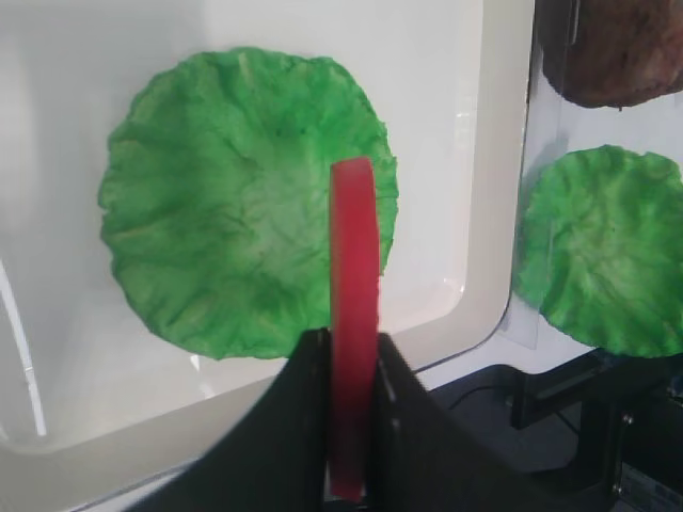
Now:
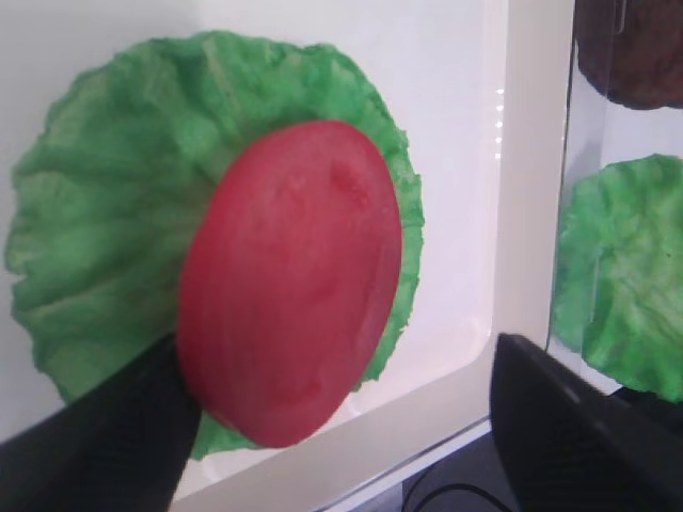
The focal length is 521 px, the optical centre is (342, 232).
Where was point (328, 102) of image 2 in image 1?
[325, 97]
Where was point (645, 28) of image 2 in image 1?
[591, 41]
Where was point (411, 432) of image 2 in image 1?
hidden
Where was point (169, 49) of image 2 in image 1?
[214, 59]
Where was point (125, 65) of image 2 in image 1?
[185, 70]
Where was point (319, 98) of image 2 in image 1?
[319, 94]
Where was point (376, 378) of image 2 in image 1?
hidden
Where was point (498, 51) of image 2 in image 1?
[472, 57]
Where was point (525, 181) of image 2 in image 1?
[493, 164]
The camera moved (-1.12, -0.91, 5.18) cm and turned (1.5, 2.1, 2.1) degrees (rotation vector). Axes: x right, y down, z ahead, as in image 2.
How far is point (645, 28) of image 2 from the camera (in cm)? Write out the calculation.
Same point in image 1: (591, 41)
Lens distortion: small
With the camera's turn undone = (591, 41) rotated by (-1.5, -2.1, -2.1) degrees = (559, 51)
Parallax in x = 559 - 645 = -86 px
Pixels from centre = 559 - 342 = 217 px
Depth = (focal length × move right - pixels from centre × move ahead) / parallax = (521 × (-1.12) - 217 × 5.18) / (-86) = (-583.52 - 1124.06) / (-86) = -1707.58 / (-86) = 19.9 cm
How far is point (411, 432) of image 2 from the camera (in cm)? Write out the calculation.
Same point in image 1: hidden, so can't triangulate
Estimated depth ≈ 21.4 cm
